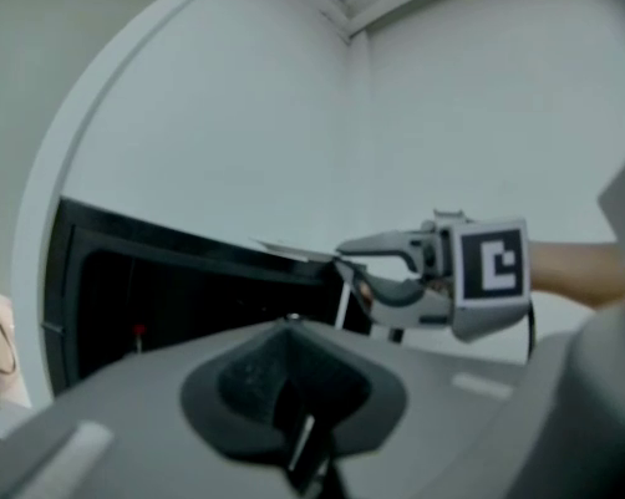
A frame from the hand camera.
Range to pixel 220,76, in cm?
43.6 centimeters.
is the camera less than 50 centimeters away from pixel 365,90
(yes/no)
No.
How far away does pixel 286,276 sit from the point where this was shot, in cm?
23.9 centimeters.
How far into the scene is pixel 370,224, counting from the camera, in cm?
71.8 centimeters.
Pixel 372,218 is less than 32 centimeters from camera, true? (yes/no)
No.
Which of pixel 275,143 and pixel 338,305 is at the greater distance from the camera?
Pixel 275,143.
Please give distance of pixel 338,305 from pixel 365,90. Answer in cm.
111.6 centimeters.
